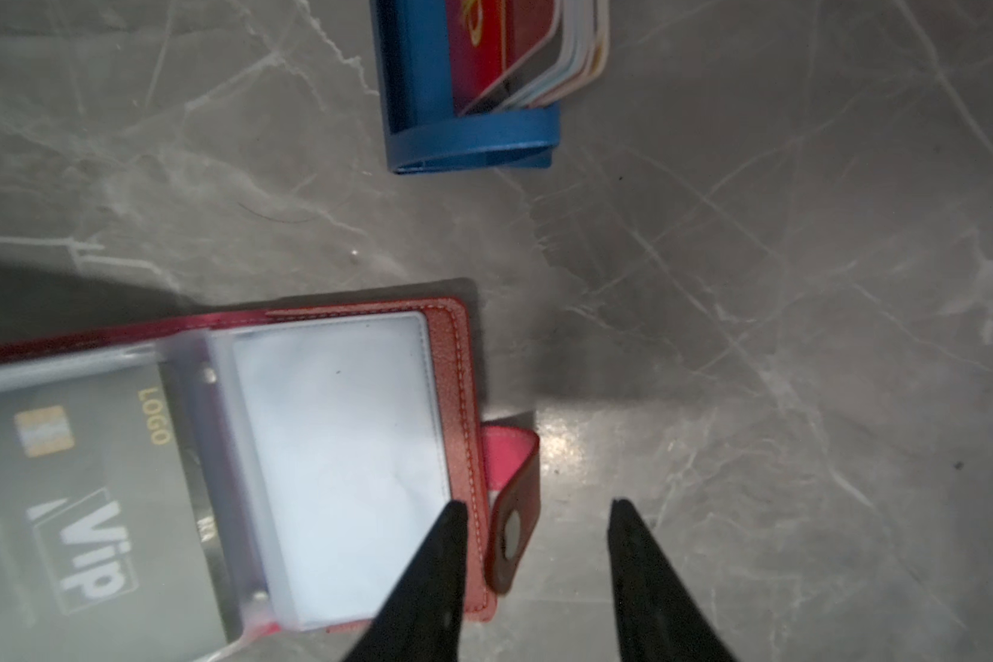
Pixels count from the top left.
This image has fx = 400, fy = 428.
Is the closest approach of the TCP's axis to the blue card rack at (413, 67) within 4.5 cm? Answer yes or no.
No
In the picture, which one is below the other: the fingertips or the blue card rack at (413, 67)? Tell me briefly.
In the picture, the fingertips are below the blue card rack at (413, 67).
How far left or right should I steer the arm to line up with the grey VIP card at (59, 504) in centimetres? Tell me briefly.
11.5 cm to the left, more or less.
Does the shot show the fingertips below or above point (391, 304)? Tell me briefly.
The fingertips appear below point (391, 304) in the shot.
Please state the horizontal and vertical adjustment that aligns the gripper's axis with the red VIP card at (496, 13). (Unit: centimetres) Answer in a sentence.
You'd go 0.5 cm to the left and 9.7 cm up.
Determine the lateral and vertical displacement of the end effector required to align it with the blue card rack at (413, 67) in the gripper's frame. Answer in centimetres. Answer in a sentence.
The alignment correction needed for the blue card rack at (413, 67) in the tool frame is 2.7 cm to the left and 9.0 cm up.
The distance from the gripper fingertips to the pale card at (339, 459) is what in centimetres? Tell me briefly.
Estimated at 6.6 cm.
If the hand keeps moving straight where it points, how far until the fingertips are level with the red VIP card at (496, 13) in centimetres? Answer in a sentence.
The red VIP card at (496, 13) is 1.9 cm ahead.
